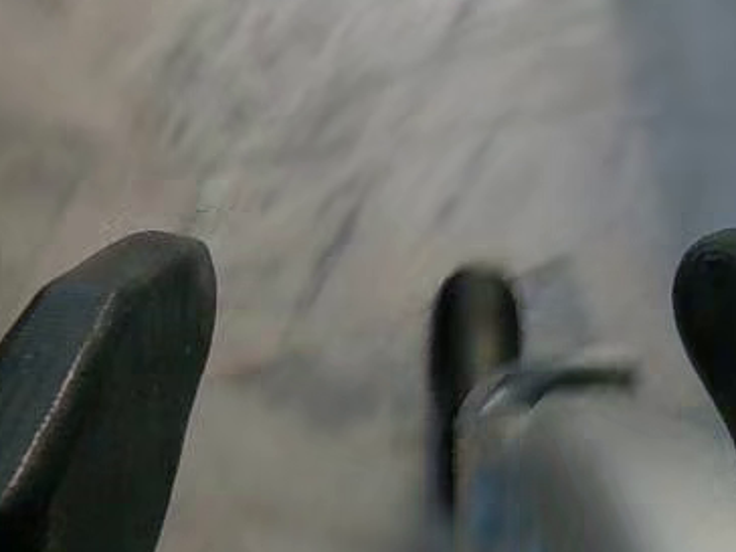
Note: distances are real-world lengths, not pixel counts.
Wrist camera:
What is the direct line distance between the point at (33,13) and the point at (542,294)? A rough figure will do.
The distance is about 0.46m.
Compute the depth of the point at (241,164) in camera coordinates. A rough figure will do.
Around 0.63m.
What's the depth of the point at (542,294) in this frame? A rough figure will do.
Somewhere near 0.63m.
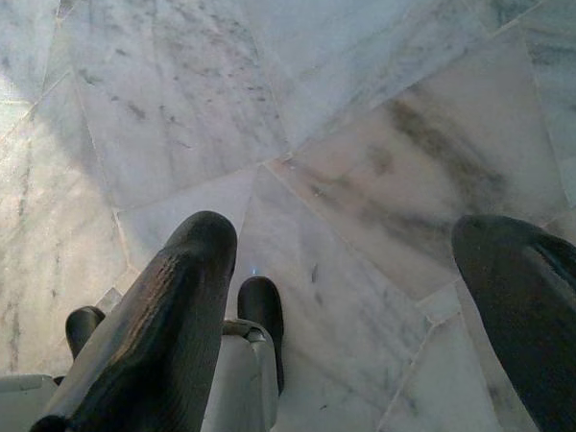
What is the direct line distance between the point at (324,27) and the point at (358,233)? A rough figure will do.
The distance is about 0.35m.
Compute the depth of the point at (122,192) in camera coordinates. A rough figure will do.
Around 0.65m.
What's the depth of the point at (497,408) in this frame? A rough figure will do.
Somewhere near 0.62m.
